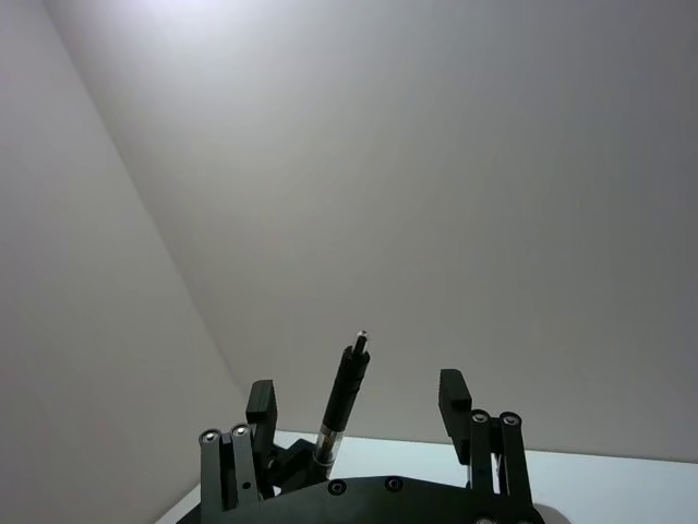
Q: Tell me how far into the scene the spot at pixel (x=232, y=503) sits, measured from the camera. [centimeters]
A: 12.1 centimeters
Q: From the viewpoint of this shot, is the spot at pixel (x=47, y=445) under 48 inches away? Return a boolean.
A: true
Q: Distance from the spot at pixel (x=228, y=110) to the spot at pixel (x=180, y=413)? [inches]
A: 22.9 inches
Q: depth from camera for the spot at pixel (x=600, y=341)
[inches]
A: 19.0 inches
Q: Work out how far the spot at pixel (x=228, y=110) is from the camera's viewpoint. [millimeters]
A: 688 millimeters
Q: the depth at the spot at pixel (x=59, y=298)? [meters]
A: 0.707 meters
